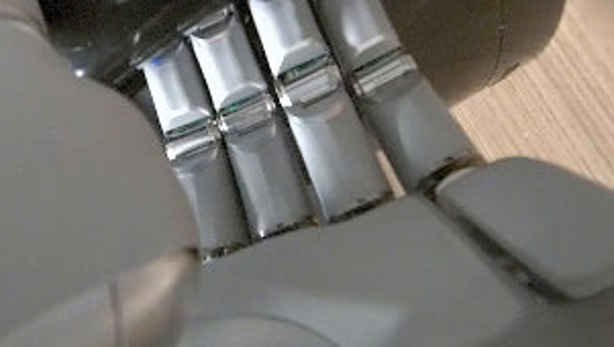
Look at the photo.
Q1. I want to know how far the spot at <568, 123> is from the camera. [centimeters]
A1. 22.3 centimetres

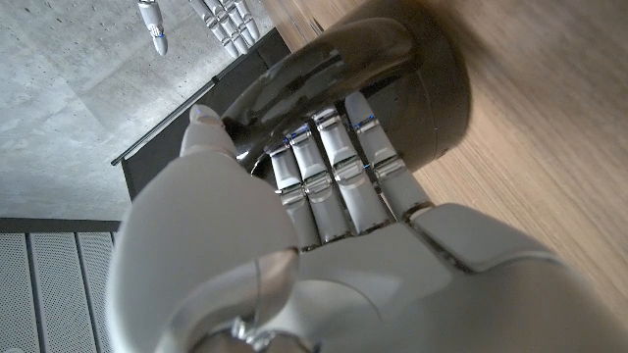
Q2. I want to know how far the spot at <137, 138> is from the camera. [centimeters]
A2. 107.7 centimetres

